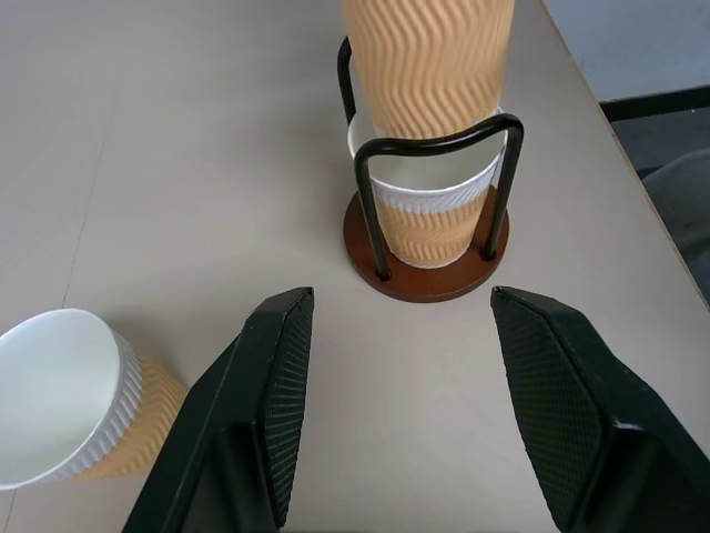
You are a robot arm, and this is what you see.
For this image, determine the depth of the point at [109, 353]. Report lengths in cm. 20.0
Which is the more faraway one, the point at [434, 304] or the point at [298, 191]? point at [298, 191]
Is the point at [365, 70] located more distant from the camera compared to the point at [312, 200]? no
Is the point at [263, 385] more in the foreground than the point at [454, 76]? yes
